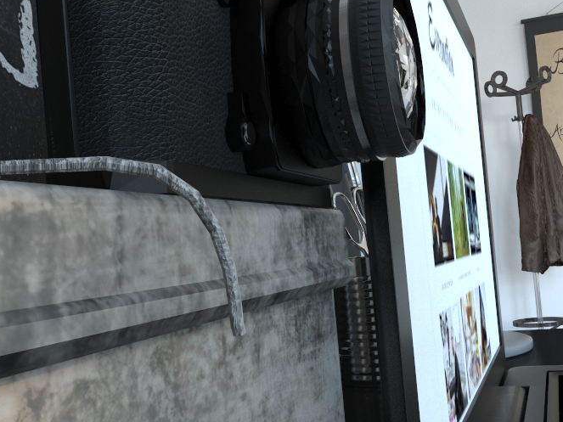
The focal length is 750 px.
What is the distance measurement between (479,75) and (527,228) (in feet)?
3.37

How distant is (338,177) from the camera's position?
0.23m

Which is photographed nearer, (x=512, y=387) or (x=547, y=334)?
(x=512, y=387)

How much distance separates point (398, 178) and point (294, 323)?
0.34 ft

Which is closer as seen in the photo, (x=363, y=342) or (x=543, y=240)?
(x=363, y=342)

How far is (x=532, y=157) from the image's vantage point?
11.5 feet

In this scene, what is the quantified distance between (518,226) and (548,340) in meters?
3.25

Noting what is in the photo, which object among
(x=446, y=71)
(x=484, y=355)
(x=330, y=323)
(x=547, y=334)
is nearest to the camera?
(x=330, y=323)

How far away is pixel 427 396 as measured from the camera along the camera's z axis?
299 mm

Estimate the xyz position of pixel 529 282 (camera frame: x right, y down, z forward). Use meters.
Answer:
(1.33, 0.38, 4.03)

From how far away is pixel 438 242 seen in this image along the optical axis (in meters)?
0.37

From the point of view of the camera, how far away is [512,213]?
4.07 m

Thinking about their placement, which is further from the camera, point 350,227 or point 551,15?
point 551,15

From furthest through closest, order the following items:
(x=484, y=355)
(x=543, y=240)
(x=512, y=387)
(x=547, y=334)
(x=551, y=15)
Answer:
(x=551, y=15)
(x=543, y=240)
(x=547, y=334)
(x=512, y=387)
(x=484, y=355)

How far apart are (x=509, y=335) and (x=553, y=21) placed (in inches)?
137

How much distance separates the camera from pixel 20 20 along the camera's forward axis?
1.97ft

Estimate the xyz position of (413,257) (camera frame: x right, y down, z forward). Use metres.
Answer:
(0.05, 0.02, 0.30)

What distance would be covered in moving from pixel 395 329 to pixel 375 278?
2 cm

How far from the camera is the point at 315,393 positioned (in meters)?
0.21

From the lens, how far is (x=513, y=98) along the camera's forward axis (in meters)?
4.08

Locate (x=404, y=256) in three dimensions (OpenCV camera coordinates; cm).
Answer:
(4, 2, 27)

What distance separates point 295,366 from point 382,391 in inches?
2.6

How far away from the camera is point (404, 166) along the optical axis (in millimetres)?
302
